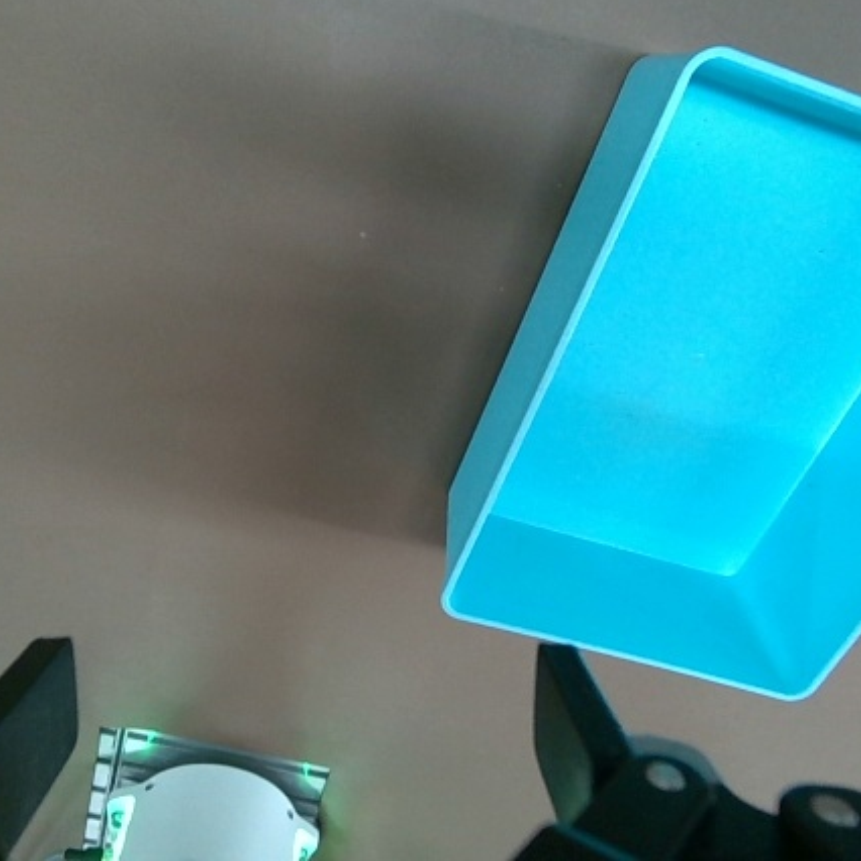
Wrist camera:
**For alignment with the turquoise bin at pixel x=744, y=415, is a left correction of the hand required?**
nope

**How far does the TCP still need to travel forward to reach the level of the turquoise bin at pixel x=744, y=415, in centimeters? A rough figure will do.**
approximately 33 centimeters

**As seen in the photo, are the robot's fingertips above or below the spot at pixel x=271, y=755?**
above

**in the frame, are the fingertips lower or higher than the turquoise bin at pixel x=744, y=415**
lower

